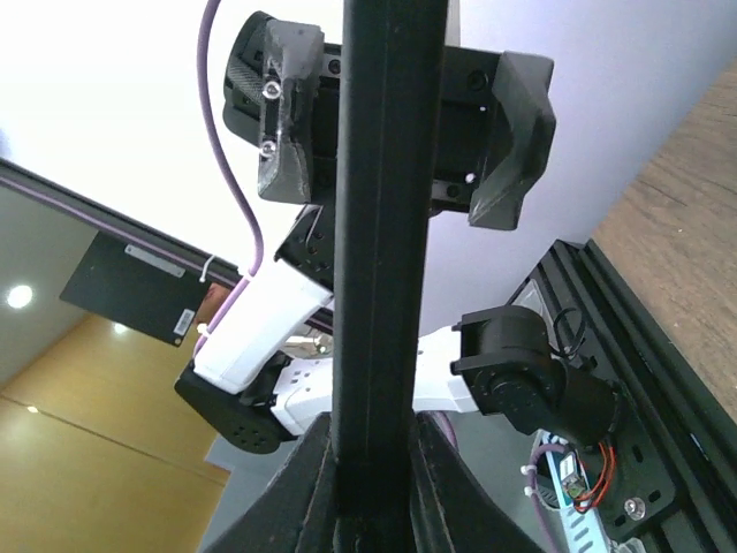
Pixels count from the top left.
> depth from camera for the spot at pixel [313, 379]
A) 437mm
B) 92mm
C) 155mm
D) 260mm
A
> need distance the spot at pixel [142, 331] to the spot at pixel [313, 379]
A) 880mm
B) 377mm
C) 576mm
C
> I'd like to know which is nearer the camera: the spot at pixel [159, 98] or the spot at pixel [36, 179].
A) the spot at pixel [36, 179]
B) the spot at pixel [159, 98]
B
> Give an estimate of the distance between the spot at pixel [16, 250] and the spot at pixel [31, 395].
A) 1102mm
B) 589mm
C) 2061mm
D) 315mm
A
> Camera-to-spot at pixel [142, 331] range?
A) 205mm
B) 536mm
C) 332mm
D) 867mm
D
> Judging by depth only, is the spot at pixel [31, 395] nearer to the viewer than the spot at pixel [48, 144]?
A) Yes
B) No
B
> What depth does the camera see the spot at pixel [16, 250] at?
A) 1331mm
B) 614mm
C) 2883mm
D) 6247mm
C
